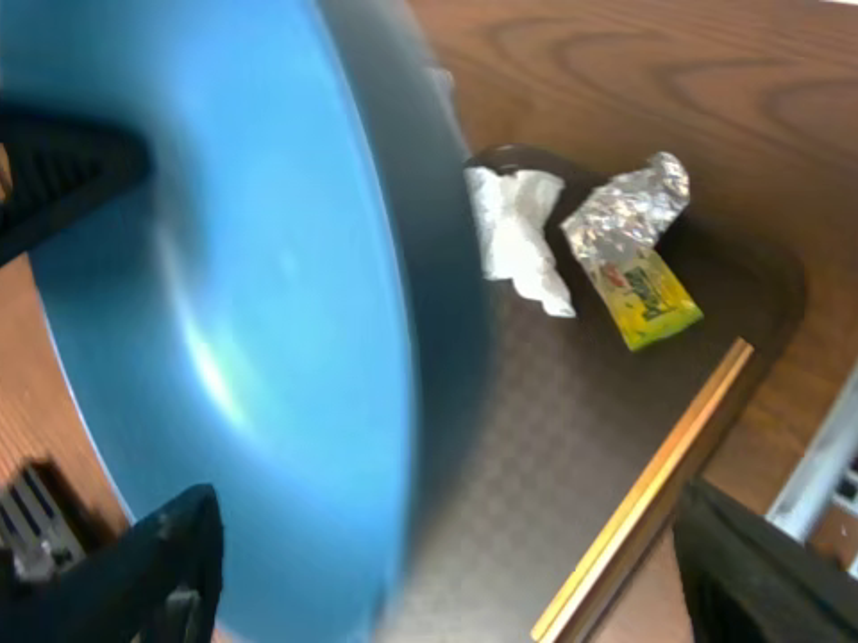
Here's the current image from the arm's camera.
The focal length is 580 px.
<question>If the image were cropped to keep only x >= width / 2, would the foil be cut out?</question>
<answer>no</answer>
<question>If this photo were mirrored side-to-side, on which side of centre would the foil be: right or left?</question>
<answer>left</answer>
